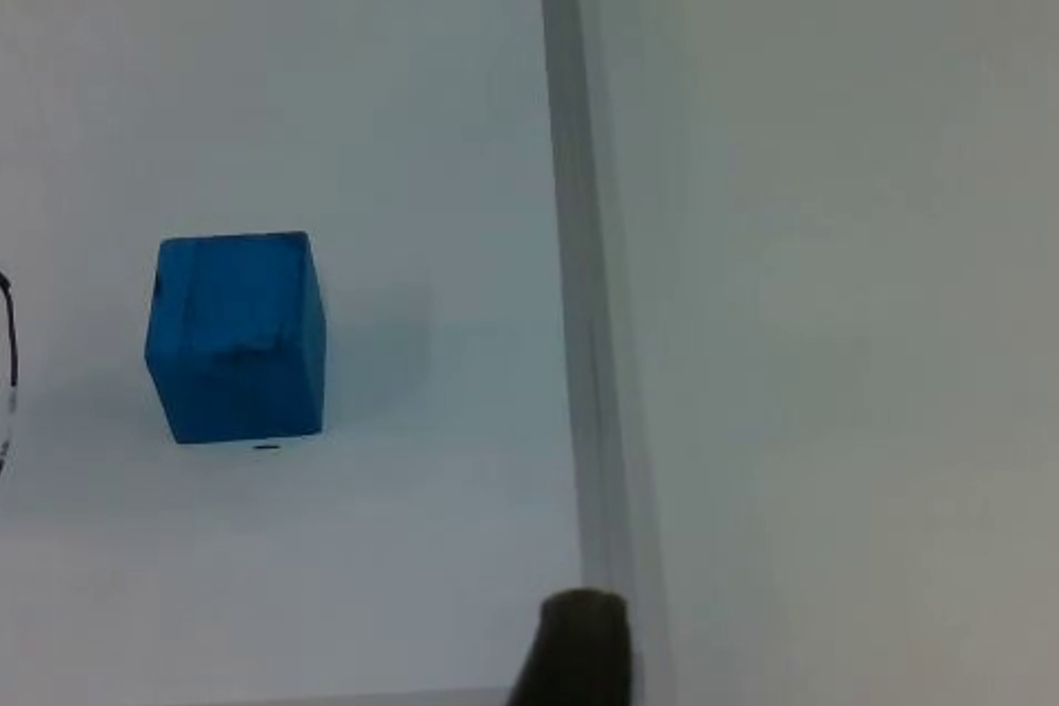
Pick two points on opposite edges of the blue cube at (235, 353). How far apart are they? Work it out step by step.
True size ≈ 6.7 cm
Edges: (230, 237), (240, 441)
Size in the image = √((240 - 230)² + (441 - 237)²) = 204 px
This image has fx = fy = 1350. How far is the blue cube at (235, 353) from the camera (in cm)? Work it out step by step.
Depth = focal length · true size / size in the image = 1350 · 6.7 / 204 = 44.3 cm
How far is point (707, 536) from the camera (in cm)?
43.1
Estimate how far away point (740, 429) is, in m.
0.458
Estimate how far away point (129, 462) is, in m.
0.452
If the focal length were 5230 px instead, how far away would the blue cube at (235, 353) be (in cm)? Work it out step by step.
Depth = focal length · true size / size in the image = 5230 · 6.7 / 204 = 171.8 cm
